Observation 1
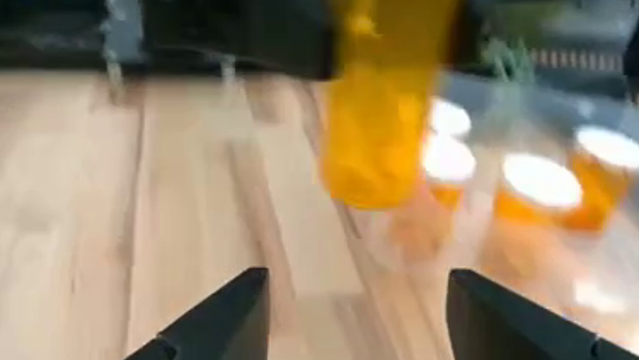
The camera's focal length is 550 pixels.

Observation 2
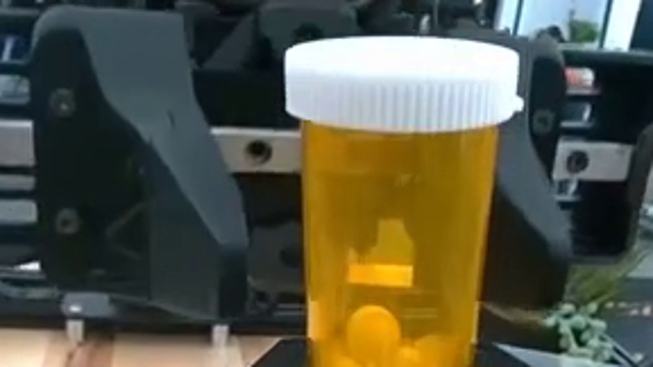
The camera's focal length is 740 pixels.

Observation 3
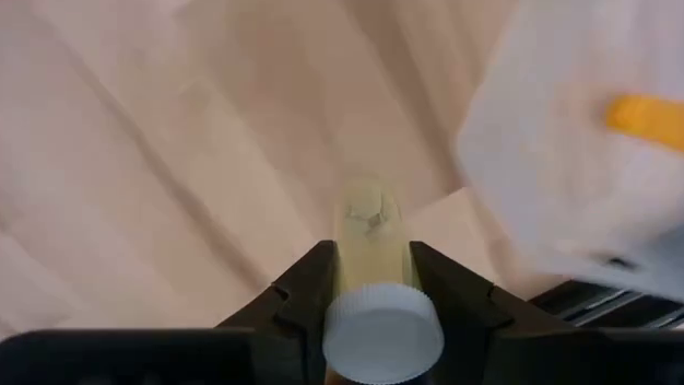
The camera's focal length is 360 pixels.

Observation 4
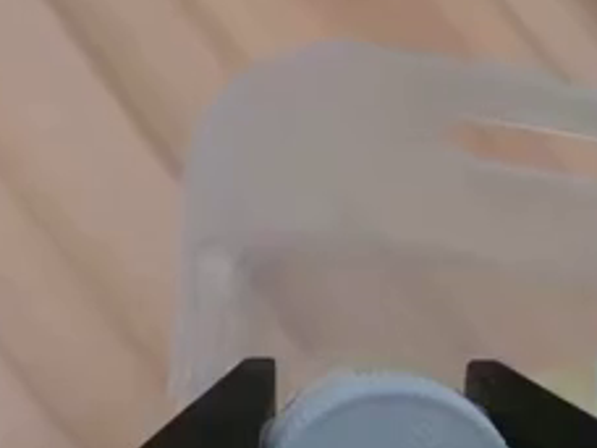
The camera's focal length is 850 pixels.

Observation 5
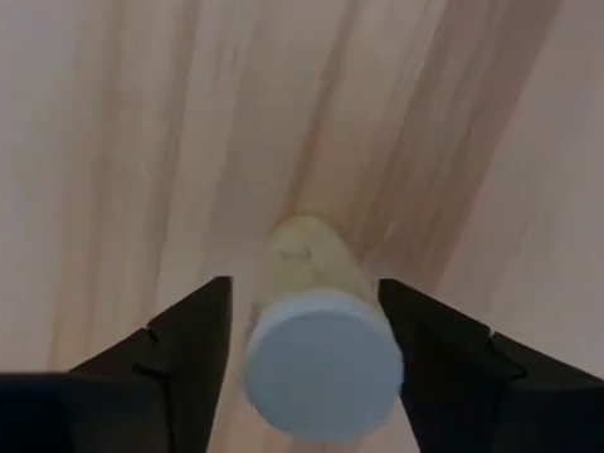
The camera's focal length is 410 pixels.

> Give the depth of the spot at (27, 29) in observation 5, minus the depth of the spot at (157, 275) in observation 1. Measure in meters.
-0.229 m
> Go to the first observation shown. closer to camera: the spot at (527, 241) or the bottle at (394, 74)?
the bottle at (394, 74)
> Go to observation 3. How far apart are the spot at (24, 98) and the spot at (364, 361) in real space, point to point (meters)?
0.189 m
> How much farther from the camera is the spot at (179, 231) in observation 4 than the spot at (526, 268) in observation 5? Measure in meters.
0.080 m
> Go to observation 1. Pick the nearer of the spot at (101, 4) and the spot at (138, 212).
the spot at (101, 4)
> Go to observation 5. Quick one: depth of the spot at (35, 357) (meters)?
0.128 m
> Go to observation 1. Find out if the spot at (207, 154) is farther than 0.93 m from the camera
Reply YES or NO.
NO
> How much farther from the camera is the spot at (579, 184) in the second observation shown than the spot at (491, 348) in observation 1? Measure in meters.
0.104 m
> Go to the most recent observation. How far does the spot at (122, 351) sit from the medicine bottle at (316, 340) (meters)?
0.032 m
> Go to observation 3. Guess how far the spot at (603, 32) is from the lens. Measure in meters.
0.182 m
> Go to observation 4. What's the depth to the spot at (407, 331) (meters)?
0.203 m
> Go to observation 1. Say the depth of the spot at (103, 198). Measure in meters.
0.381 m
